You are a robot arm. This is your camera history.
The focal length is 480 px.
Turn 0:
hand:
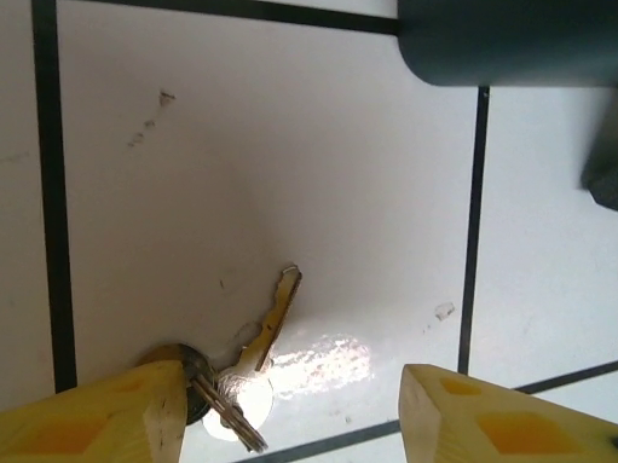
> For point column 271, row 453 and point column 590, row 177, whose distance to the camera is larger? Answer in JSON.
{"answer": "point column 590, row 177"}
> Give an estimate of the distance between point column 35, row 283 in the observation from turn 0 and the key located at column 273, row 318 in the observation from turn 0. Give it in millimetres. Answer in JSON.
{"answer_mm": 48}
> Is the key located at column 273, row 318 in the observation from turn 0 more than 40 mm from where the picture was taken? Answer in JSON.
{"answer": true}
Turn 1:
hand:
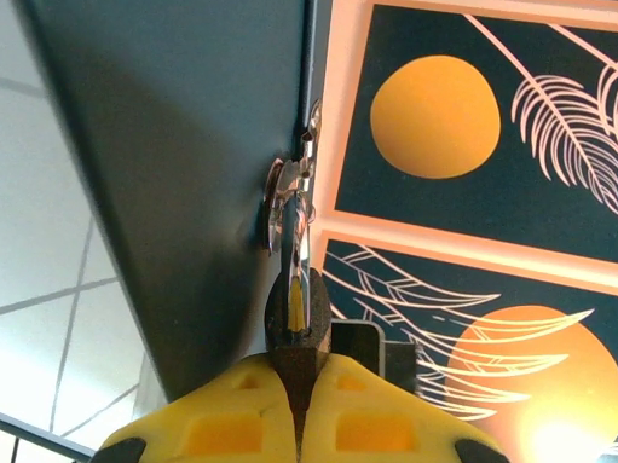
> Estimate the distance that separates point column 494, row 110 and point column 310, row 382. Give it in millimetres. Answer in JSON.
{"answer_mm": 667}
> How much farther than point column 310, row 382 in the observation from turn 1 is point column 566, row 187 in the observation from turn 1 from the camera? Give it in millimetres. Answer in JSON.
{"answer_mm": 572}
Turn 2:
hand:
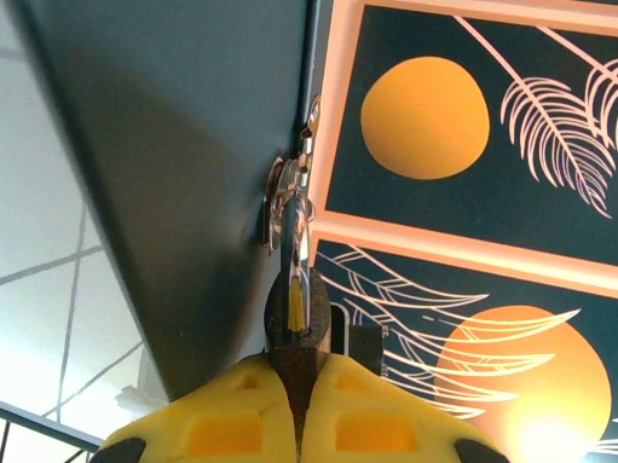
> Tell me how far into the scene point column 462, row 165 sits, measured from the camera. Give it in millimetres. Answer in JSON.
{"answer_mm": 674}
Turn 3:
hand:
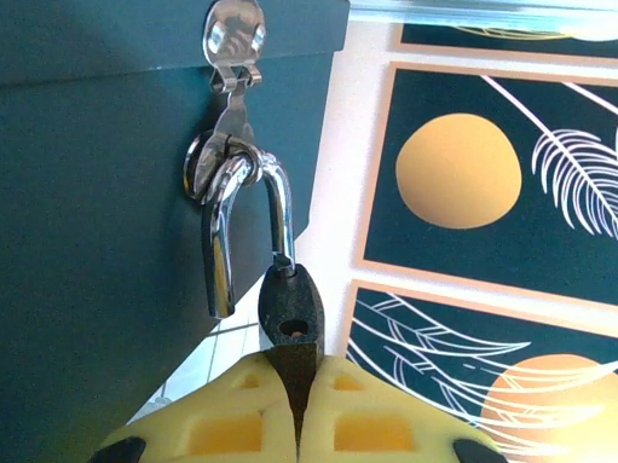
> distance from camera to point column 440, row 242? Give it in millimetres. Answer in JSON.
{"answer_mm": 711}
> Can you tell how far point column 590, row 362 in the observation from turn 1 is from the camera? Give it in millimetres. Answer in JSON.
{"answer_mm": 649}
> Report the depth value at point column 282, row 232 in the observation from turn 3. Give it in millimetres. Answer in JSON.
{"answer_mm": 104}
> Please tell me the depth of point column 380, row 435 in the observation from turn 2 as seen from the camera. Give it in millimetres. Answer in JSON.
{"answer_mm": 75}
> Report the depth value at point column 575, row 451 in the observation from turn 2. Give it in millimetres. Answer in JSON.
{"answer_mm": 657}
